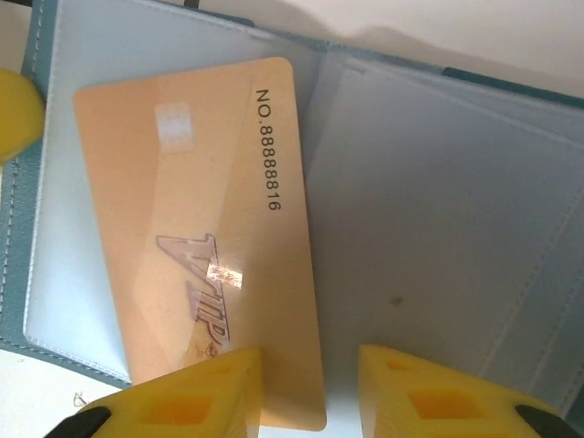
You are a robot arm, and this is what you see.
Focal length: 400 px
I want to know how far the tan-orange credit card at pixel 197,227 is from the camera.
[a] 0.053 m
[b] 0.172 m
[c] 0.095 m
c
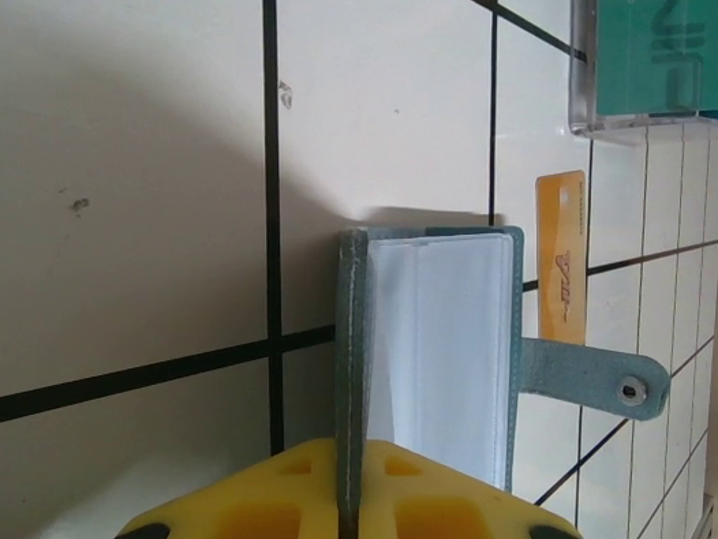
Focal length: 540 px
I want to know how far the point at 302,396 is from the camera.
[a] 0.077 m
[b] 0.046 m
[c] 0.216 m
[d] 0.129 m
d
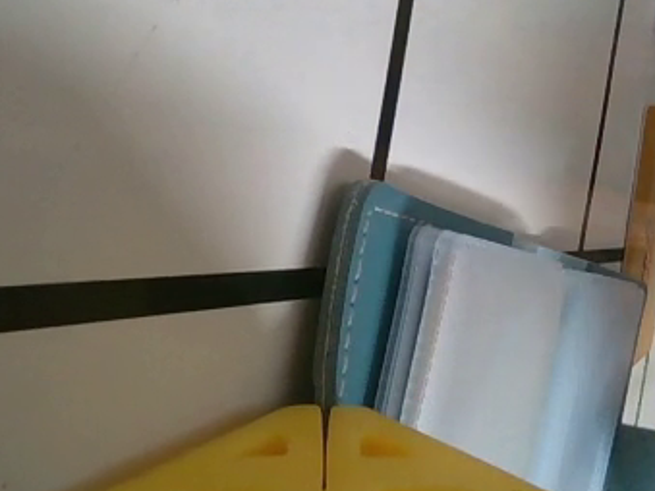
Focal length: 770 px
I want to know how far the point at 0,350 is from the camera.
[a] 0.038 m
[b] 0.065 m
b
